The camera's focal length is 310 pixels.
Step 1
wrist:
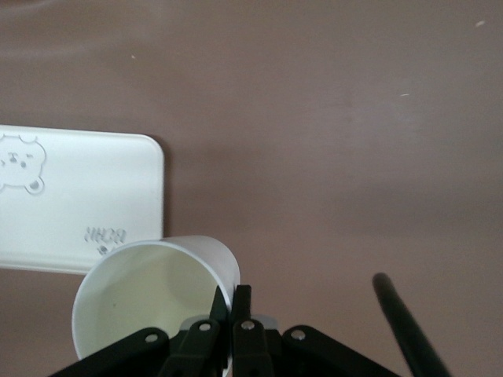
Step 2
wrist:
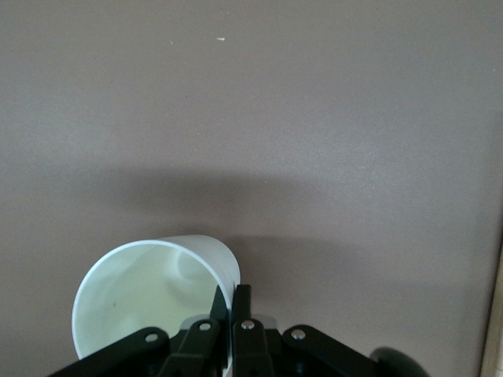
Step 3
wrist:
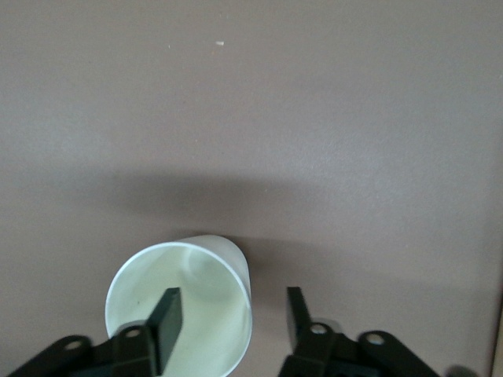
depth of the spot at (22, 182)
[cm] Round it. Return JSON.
{"answer_cm": 24}

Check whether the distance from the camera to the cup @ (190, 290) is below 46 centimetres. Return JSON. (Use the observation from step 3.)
{"answer": true}

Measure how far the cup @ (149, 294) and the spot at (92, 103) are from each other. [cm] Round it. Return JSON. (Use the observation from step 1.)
{"answer_cm": 35}

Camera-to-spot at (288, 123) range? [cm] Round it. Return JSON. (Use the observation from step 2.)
{"answer_cm": 23}

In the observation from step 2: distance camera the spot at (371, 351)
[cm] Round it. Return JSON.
{"answer_cm": 23}

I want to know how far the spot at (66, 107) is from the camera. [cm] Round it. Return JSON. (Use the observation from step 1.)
{"answer_cm": 44}

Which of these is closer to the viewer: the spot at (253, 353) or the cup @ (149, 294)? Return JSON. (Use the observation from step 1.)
{"answer": "spot at (253, 353)"}

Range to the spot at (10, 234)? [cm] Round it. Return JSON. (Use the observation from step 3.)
{"answer_cm": 24}

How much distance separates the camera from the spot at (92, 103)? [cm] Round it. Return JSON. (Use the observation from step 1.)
{"answer_cm": 44}

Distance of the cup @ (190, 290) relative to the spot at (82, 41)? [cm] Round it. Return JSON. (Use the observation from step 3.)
{"answer_cm": 21}

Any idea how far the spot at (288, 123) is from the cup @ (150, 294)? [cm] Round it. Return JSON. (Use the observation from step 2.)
{"answer_cm": 16}

